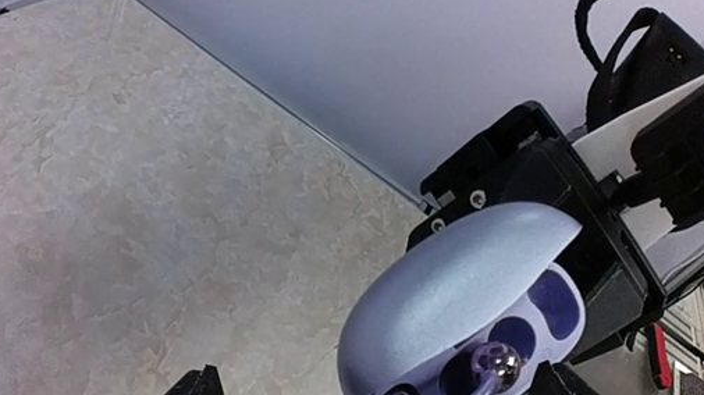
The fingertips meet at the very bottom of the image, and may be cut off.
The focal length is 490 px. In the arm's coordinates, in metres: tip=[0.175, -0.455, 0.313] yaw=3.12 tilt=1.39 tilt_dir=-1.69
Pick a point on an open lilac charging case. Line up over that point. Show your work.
Open lilac charging case: pixel (459, 269)
Going straight down, the gripper lands at: (376, 394)
Offset right in the picture ≈ 0.008 m
Offset up in the picture ≈ 0.020 m
Picture right, in the arm's axes = (cos(yaw), sin(yaw)) = (cos(3.12), sin(3.12)) = (-1.000, 0.022)
Picture up, in the arm's axes = (-sin(yaw), cos(yaw)) = (-0.022, -1.000)
Move = offset right · picture right + offset up · picture up = 0.008 · (-1.000, 0.022) + 0.020 · (-0.022, -1.000) = (-0.008, -0.020) m
New position = tip + move = (0.175, -0.455) + (-0.008, -0.020) = (0.167, -0.475) m
Length of the move = √((-0.008)² + (-0.020)²) = 0.022 m
Lined up before moving (within 0.02 m)? 0.022 ≥ 0.02, so no
